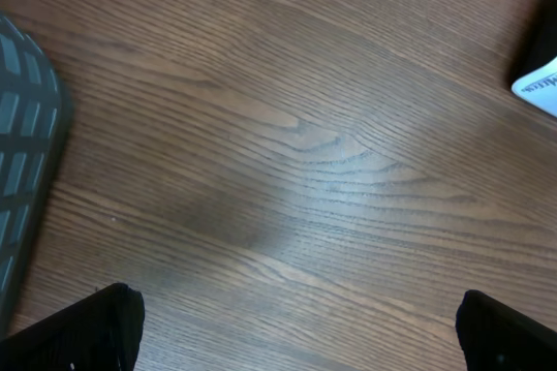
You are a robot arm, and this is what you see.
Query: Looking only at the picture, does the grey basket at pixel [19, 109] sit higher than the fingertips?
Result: Yes.
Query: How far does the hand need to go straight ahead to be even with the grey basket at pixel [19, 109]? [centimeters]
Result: 11.3cm from the fingertips.
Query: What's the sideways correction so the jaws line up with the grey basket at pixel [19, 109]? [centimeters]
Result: Roughly 15.3cm to the left for the grey basket at pixel [19, 109].
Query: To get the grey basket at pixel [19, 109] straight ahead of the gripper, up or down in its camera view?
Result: That's a move up.
